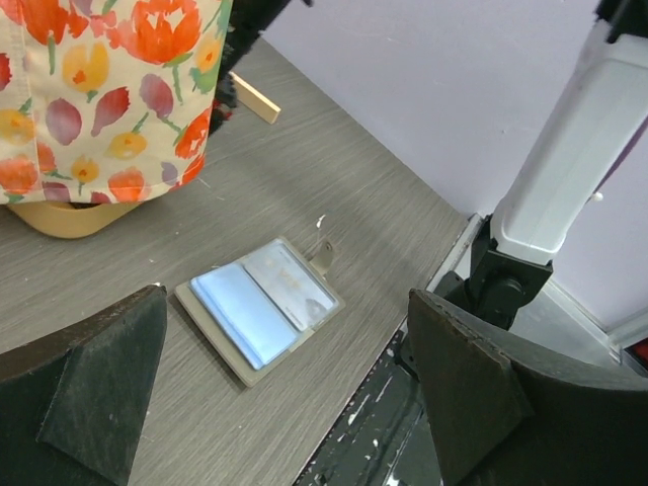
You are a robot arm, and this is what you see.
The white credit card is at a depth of seventeen inches.
